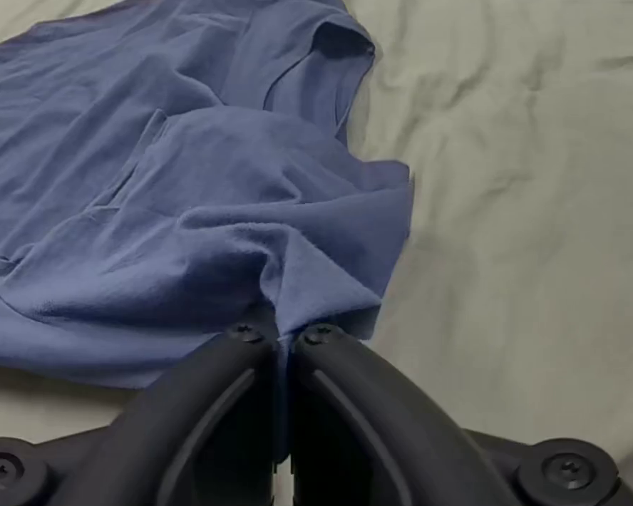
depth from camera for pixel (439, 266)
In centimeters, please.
~19.5 centimeters.

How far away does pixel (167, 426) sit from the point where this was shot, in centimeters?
~8.0 centimeters.

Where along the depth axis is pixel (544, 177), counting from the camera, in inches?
~8.5 inches.

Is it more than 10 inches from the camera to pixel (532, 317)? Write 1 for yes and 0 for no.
0

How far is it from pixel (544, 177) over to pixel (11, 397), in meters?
~0.321 meters.

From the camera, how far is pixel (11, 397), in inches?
~6.8 inches.

